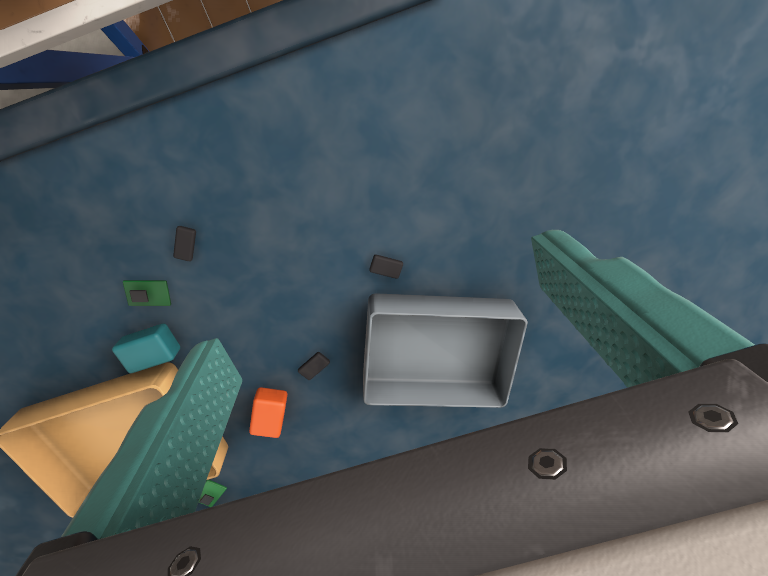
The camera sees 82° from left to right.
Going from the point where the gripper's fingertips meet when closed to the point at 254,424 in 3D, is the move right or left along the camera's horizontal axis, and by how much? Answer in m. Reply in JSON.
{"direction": "left", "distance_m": 0.164}

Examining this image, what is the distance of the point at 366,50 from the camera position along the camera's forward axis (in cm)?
41.3

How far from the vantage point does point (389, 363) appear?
0.567m

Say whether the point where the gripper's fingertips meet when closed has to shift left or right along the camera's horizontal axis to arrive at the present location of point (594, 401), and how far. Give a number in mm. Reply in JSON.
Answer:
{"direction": "right", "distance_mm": 31}

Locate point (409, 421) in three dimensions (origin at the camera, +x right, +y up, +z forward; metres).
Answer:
(0.036, -0.188, 0.616)

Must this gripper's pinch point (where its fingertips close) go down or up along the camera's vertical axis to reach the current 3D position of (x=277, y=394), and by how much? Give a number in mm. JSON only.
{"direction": "down", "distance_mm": 129}

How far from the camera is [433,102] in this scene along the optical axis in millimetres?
436

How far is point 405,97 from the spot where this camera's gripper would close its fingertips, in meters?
0.343

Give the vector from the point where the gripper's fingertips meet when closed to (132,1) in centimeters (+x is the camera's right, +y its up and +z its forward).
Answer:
(-18.6, 22.3, 17.5)

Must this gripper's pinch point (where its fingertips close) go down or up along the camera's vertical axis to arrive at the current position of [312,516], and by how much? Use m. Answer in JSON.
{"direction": "down", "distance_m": 0.023}

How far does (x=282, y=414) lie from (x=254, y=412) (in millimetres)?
35

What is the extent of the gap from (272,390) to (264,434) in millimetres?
58

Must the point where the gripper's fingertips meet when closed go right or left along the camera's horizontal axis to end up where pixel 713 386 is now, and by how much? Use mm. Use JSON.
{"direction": "right", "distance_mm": 45}

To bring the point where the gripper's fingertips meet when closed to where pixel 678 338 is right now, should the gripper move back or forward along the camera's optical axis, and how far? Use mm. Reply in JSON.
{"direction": "back", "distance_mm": 69}

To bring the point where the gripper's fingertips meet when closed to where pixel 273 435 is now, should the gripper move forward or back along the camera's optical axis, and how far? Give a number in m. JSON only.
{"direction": "forward", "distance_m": 0.420}

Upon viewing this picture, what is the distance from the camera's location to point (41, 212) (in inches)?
18.08

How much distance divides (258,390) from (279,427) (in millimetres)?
55

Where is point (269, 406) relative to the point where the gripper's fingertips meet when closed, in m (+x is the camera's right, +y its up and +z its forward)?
(-0.142, -0.141, 0.399)

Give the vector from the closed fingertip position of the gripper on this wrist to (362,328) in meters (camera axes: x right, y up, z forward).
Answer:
(-0.025, -0.042, 0.392)

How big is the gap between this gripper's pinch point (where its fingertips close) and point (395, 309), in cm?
33.7
